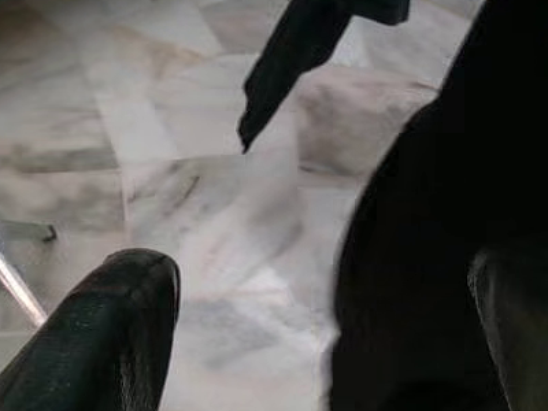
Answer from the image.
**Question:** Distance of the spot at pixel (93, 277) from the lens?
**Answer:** 0.083 meters.

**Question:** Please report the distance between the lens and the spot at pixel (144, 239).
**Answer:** 0.975 meters.

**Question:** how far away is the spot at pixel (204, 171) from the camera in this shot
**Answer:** 1.056 meters.

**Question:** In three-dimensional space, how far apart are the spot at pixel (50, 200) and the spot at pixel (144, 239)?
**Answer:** 0.210 meters.

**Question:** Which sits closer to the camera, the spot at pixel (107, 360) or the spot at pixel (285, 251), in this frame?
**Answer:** The spot at pixel (107, 360).

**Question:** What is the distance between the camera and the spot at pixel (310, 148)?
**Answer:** 1.068 meters.

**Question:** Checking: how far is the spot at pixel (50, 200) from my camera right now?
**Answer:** 1.041 meters.

